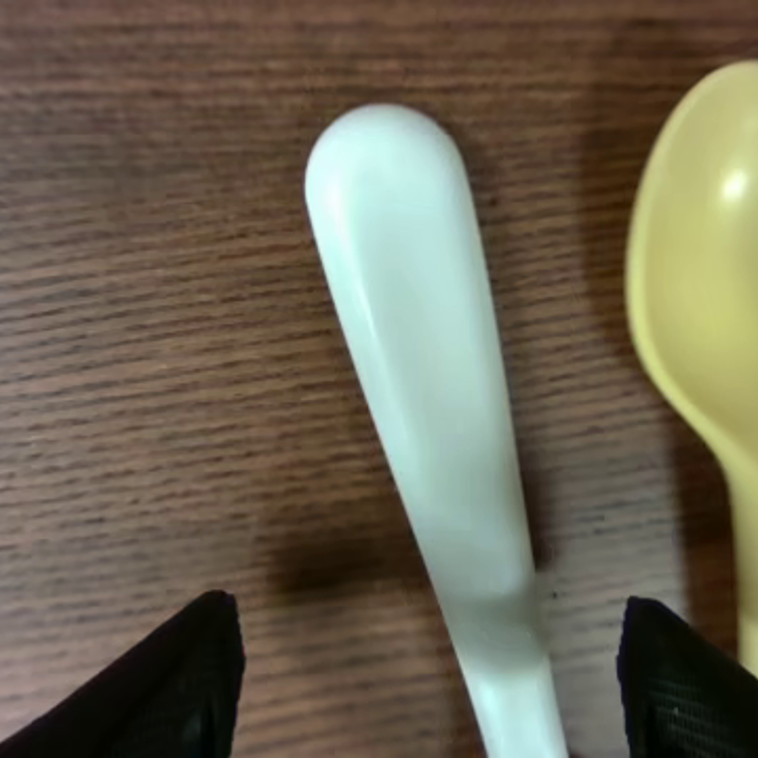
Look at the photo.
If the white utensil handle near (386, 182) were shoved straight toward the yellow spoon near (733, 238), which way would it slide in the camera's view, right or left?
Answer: right
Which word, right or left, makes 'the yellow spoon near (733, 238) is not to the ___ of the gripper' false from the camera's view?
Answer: right
